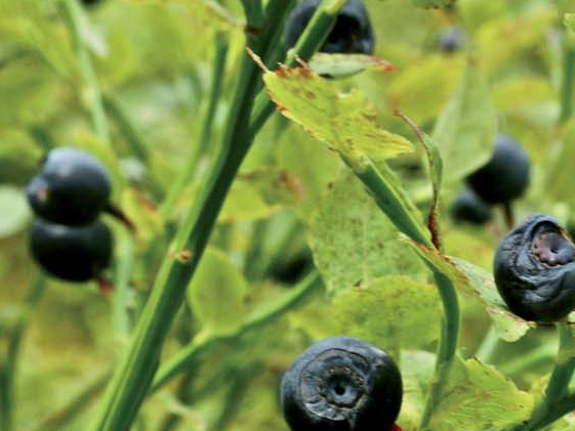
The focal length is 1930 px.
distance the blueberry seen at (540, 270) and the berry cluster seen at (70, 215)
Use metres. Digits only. 0.091
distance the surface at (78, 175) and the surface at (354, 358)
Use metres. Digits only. 0.075
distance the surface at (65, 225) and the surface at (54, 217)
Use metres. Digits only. 0.004
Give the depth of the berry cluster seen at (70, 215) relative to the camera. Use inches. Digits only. 8.6
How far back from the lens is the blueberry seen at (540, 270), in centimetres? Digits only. 14.5
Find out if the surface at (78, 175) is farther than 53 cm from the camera no
